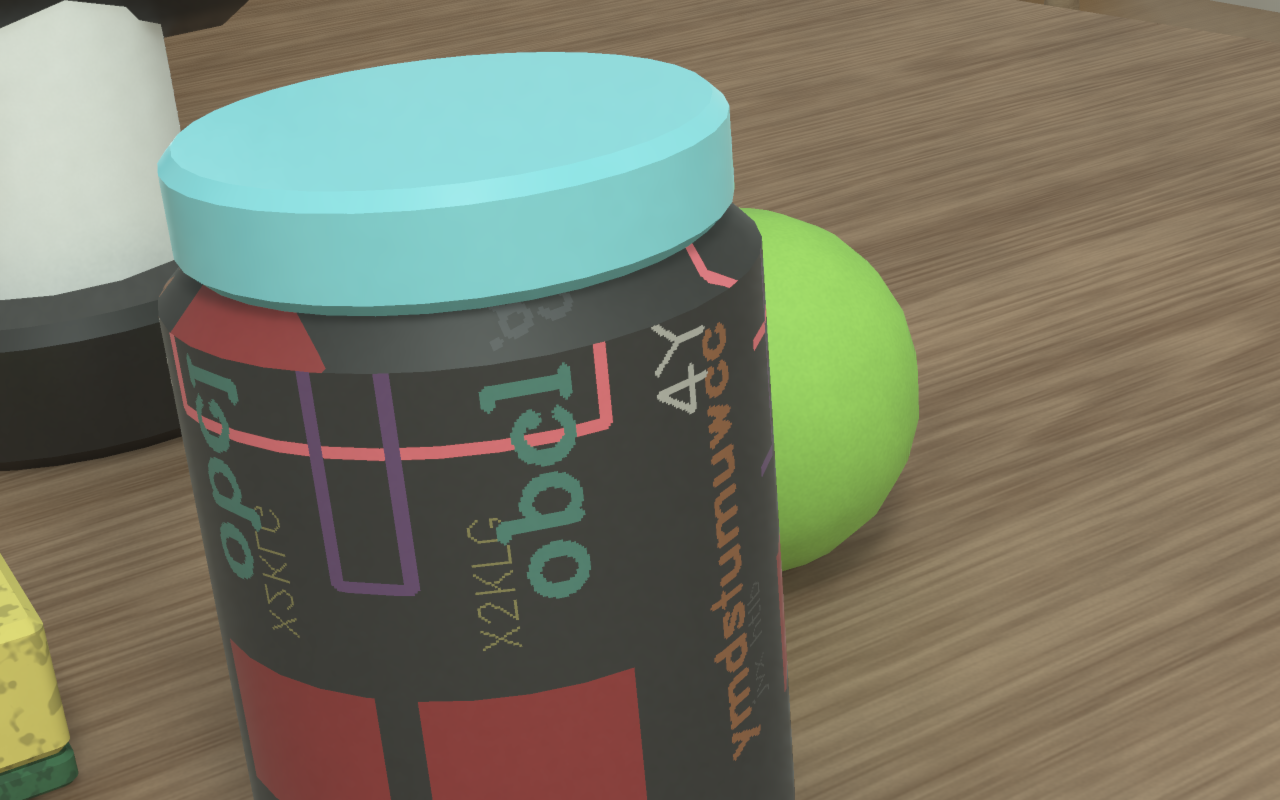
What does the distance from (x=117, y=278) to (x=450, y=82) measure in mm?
217

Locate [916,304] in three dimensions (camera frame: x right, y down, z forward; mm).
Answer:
(73, -25, 484)

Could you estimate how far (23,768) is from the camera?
299mm

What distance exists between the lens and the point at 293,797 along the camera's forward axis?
9.51 inches

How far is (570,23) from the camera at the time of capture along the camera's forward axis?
880mm

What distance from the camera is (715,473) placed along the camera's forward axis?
0.228 metres

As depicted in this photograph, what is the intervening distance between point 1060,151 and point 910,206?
7.4 centimetres

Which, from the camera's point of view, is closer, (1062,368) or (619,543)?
(619,543)

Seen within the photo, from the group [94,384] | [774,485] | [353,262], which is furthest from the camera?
[94,384]

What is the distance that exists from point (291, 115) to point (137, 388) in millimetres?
202

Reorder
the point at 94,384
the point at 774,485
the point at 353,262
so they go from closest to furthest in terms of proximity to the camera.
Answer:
the point at 353,262, the point at 774,485, the point at 94,384

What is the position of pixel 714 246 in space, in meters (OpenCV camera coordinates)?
(0.009, -0.019, 0.227)

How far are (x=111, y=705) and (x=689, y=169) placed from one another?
17.1 cm

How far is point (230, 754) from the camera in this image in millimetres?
310

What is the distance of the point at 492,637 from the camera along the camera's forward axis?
21.9 cm

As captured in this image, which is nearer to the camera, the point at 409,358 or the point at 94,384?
the point at 409,358

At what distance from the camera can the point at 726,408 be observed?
22.7 centimetres

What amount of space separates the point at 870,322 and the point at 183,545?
157mm

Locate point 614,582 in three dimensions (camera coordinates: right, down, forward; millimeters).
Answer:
(-3, 22, 221)

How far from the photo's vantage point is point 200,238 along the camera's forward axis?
216mm

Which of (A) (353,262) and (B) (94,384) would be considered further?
(B) (94,384)

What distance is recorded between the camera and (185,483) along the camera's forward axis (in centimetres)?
41.6

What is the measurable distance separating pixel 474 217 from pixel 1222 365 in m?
0.275
